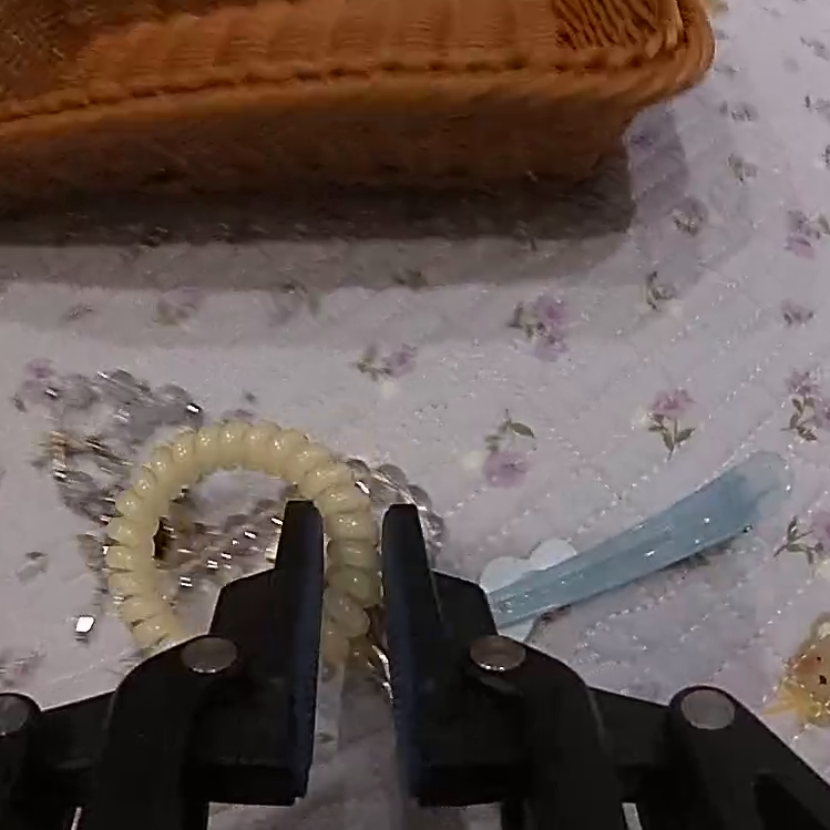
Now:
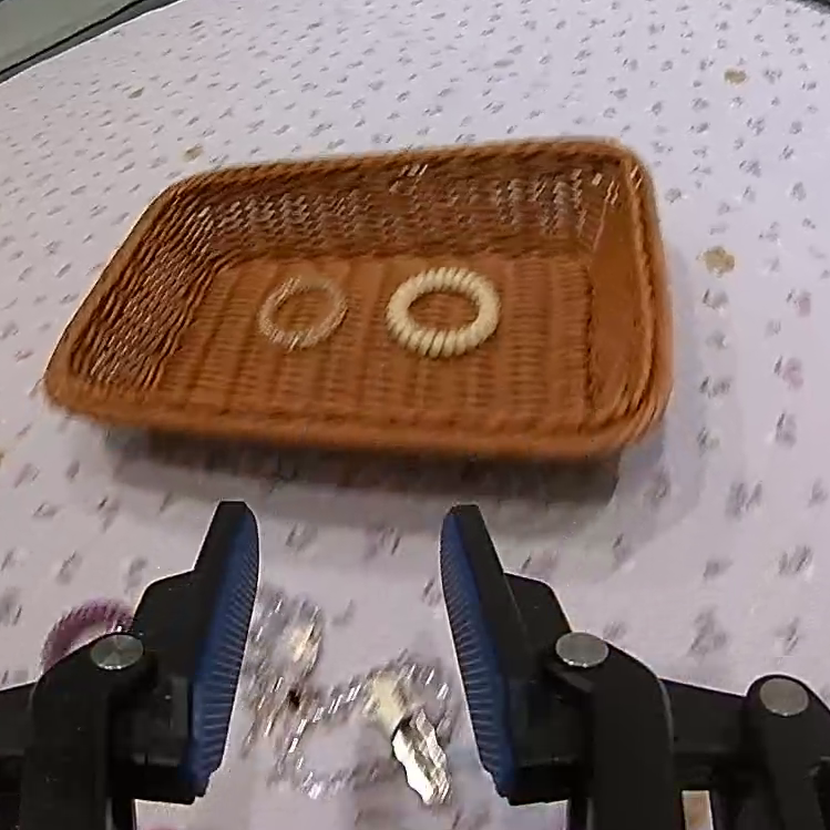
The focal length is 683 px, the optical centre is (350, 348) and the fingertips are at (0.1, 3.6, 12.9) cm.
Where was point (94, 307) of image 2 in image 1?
out of view
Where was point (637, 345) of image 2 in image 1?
out of view
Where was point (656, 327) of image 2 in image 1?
out of view
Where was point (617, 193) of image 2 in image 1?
out of view
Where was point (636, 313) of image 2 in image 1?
out of view
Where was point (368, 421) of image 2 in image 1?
[274, 80]
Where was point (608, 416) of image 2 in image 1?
[631, 57]
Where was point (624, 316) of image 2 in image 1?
out of view
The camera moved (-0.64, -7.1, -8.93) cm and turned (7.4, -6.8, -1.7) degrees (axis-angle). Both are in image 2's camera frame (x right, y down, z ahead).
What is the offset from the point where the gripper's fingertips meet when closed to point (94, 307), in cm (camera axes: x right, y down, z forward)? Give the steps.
In image 1: out of view, so can't triangulate
Depth by eye ≈ 35.0 cm
Right of the camera ≈ -13.8 cm
Down from the camera ≈ -2.2 cm
Offset = (right, down, depth) − fingertips = (-13.8, -2.2, 35.0) − (0.1, 3.6, 12.9) = (-13.9, -5.8, 22.1) cm
Is that point where the fingertips would close? no
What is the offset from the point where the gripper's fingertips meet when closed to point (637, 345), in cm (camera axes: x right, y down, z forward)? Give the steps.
In image 1: out of view, so can't triangulate
Depth by eye ≈ 24.8 cm
Right of the camera ≈ 11.1 cm
Down from the camera ≈ -0.1 cm
Offset = (right, down, depth) − fingertips = (11.1, -0.1, 24.8) − (0.1, 3.6, 12.9) = (11.0, -3.7, 11.9) cm
Is that point where the fingertips would close? no
